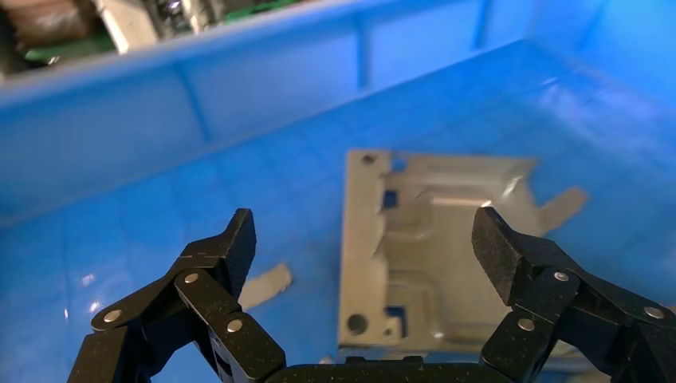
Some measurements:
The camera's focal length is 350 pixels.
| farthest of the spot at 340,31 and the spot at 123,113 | The spot at 340,31. |
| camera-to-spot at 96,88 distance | 16.9 centimetres. |
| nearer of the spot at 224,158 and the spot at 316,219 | The spot at 316,219. |
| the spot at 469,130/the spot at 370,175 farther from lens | The spot at 469,130. |
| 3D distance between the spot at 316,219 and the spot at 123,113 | 11.6 centimetres. |
